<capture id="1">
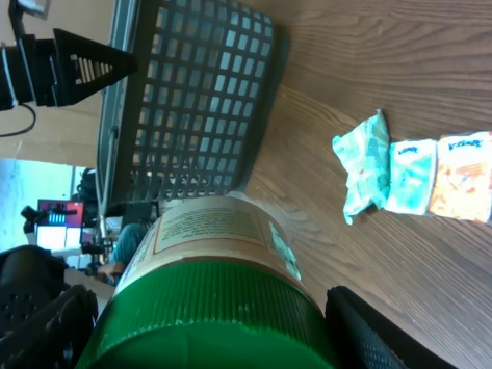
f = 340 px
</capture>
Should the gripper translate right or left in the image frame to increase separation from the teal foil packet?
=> left
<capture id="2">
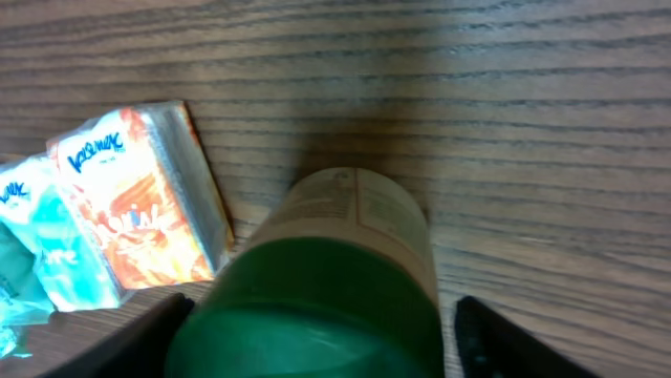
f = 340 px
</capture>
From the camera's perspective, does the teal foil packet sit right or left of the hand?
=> left
